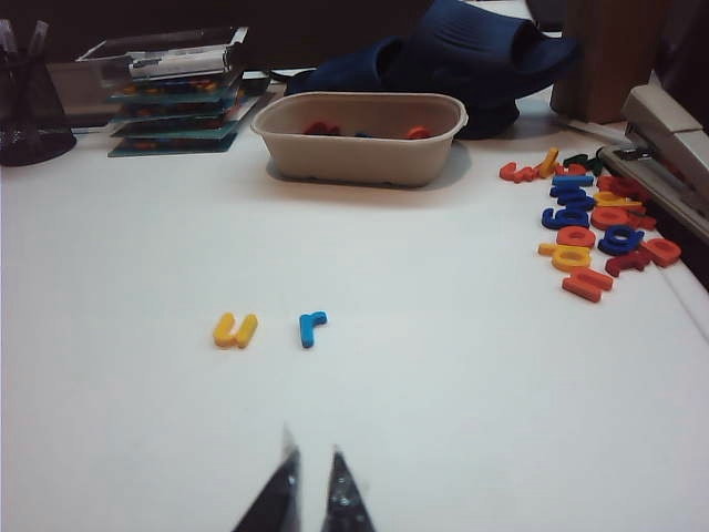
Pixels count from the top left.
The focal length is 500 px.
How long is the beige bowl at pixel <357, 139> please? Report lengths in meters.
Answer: 0.164 m.
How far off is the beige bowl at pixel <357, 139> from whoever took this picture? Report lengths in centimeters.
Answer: 40.7 cm.
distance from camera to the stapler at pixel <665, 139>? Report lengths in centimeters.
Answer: 37.5 cm.
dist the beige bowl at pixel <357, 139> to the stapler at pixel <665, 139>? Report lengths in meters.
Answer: 0.231 m.
